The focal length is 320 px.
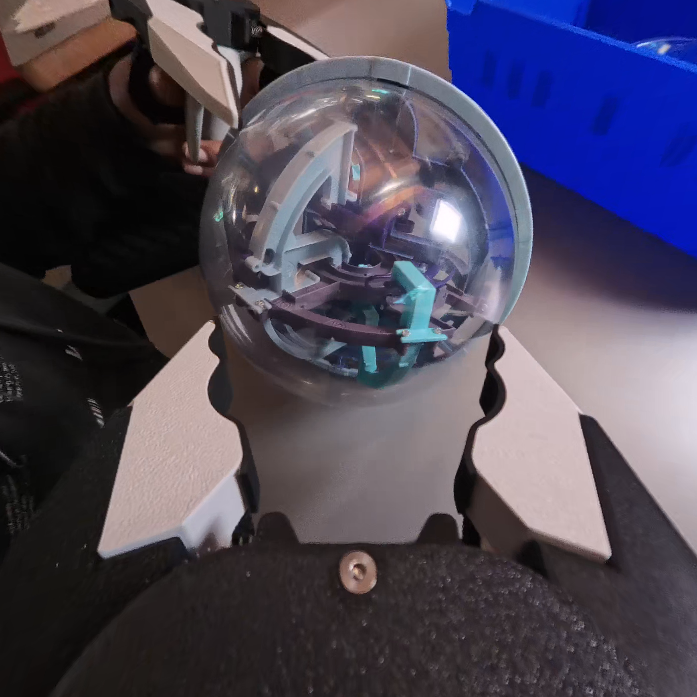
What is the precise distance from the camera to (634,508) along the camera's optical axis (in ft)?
0.198

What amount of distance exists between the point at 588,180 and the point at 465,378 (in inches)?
7.02

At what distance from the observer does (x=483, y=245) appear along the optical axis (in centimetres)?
12.7

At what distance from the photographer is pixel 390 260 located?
0.124 meters

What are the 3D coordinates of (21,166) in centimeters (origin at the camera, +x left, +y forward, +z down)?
(25.9, 26.7, -14.4)

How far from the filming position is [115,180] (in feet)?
0.894

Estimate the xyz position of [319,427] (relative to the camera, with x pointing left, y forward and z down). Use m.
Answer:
(0.020, 0.232, 0.057)

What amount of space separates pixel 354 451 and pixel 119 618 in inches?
7.09

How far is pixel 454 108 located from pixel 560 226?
0.180m

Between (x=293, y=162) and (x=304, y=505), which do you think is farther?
(x=304, y=505)

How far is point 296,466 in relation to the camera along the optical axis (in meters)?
0.226

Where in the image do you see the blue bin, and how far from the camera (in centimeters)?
(600,98), 19.1 centimeters

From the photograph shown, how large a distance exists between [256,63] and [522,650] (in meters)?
0.295

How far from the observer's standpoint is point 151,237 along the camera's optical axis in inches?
12.36

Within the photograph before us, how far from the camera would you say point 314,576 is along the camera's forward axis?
0.162ft

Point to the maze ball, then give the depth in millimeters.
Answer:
(362, 231), 122 millimeters

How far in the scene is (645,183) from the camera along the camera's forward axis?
20.5cm

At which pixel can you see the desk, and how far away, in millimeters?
(621, 356), 204 millimeters

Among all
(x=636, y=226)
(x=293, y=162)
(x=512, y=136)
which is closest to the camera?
(x=293, y=162)

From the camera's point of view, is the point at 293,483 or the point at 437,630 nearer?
the point at 437,630
